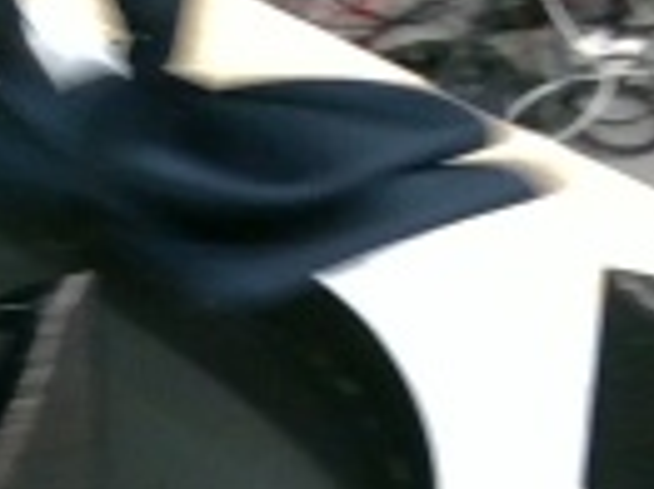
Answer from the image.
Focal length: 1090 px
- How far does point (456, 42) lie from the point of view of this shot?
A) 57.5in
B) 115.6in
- A
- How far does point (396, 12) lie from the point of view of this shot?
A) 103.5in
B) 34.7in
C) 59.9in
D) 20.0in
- C
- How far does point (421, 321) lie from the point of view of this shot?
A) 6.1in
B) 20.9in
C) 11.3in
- C
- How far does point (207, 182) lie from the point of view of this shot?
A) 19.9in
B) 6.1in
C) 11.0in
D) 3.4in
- C
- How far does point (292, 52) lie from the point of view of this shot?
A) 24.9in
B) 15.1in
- B
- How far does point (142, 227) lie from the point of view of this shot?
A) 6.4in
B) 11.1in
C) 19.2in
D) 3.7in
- B
